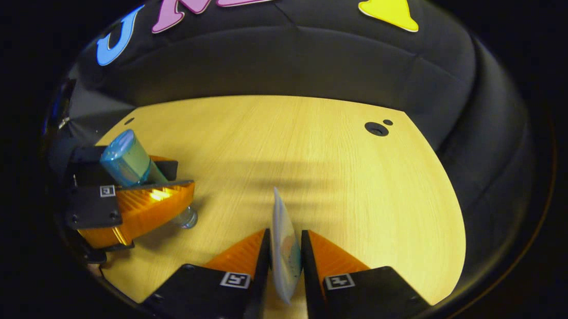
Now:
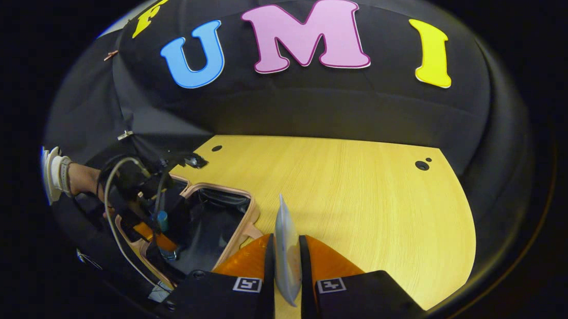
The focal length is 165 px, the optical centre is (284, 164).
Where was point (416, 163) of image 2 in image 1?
[367, 125]
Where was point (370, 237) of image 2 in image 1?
hidden
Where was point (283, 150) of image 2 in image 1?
[177, 116]
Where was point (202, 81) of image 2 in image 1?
[114, 55]
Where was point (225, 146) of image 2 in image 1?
[139, 118]
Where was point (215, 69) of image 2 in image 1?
[124, 41]
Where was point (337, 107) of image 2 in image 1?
[239, 51]
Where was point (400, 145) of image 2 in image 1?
[342, 103]
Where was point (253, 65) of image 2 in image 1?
[151, 27]
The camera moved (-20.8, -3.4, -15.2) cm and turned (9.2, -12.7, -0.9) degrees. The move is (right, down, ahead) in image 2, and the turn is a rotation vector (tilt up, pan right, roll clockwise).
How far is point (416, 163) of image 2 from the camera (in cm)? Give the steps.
Same point in image 1: (367, 125)
Lens distortion: too large to triangulate
Depth by eye ~ 43.2 cm
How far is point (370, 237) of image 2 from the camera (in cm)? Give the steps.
Same point in image 1: hidden, so can't triangulate
Depth by eye ~ 28.7 cm
